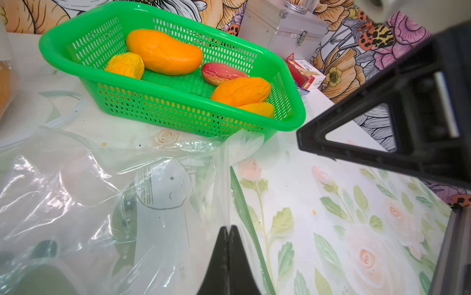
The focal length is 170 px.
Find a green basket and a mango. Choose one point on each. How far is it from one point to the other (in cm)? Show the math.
Green basket: pixel (98, 27), depth: about 27.6 cm
Mango: pixel (172, 57), depth: about 34.4 cm
Offset across the image: about 10.0 cm
Depth offset = 34.4 - 27.6 = 6.8 cm
Total distance = sqrt(offset across the image^2 + depth offset^2) = sqrt(10.0^2 + 6.8^2) = 12.1 cm
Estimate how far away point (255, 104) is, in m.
0.32
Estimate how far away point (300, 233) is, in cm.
25.1
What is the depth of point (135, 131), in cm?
27.4
